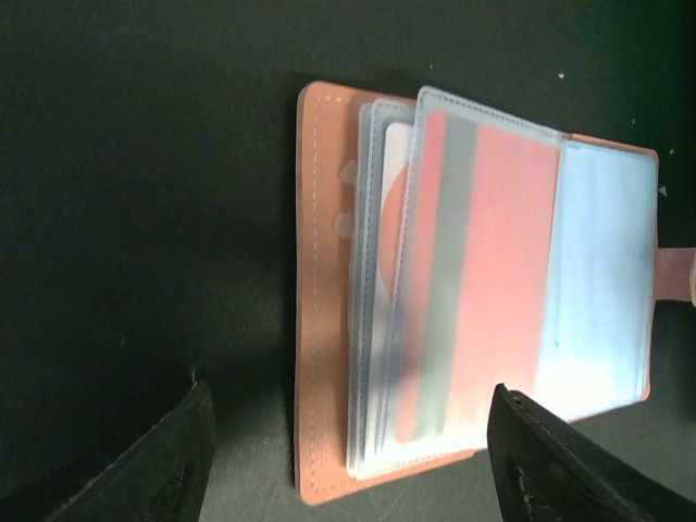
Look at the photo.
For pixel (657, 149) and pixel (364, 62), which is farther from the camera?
Pixel (657, 149), by depth.
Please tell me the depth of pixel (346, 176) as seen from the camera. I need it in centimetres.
10.4 centimeters from the camera.
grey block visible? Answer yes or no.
no
